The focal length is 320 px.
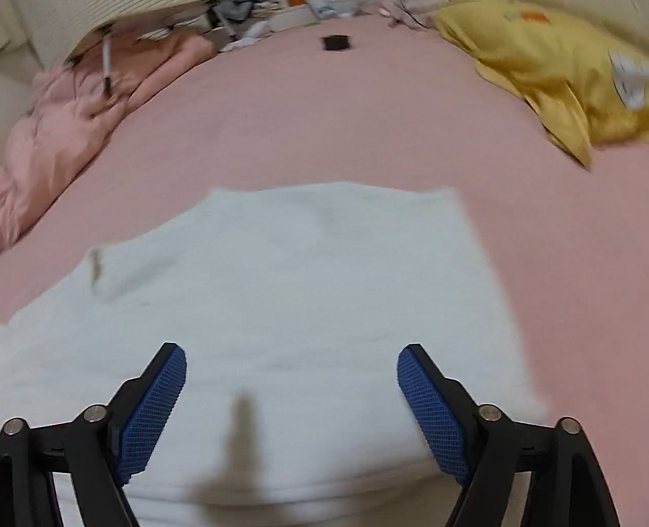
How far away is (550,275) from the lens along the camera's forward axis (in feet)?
0.582

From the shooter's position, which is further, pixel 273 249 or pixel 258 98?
pixel 258 98

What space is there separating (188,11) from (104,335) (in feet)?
4.114

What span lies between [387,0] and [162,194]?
1.064 metres

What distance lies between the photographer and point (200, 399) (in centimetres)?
16.4

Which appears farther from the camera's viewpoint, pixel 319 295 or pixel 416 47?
pixel 416 47

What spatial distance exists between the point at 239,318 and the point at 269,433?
78mm

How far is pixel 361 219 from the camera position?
0.742ft

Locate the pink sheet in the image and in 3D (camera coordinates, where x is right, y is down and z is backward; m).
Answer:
(394, 125), at (0.082, -0.156, -0.332)

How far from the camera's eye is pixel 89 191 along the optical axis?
1.402 feet

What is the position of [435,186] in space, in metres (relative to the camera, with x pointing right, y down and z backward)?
(0.096, -0.065, -0.254)

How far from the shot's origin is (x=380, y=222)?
0.724 feet

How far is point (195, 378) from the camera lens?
0.569 feet

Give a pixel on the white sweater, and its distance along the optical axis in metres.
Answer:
(292, 290), 0.203 metres

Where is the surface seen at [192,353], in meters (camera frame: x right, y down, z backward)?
(-0.083, 0.058, -0.185)

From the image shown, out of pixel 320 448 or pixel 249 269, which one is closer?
pixel 320 448

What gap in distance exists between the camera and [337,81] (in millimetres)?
467

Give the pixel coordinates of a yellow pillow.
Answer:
[574,69]

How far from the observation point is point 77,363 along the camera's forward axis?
19.4 cm

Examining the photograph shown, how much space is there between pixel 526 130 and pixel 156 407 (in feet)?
1.332
